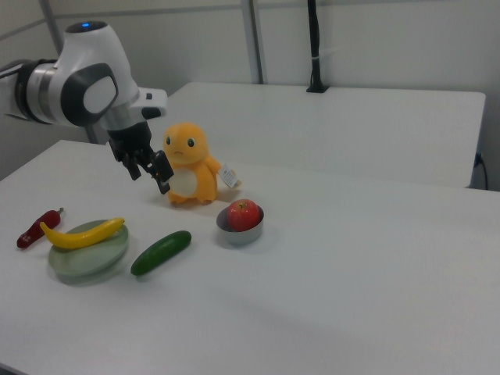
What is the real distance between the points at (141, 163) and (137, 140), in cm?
5.6
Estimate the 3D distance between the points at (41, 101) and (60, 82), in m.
0.047
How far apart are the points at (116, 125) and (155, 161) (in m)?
0.099
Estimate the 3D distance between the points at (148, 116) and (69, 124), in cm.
14.8
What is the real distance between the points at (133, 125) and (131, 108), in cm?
5.1
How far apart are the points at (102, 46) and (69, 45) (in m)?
0.049
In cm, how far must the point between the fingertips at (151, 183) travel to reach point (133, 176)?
4.5
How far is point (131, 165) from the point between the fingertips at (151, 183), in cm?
5.7
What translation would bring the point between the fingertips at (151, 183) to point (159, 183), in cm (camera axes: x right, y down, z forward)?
2.8, -0.1, -5.1
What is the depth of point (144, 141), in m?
0.896
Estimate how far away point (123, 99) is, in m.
0.823
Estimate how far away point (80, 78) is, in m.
0.723
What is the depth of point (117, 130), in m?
0.874
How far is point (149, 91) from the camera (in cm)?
87.7
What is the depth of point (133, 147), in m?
0.889
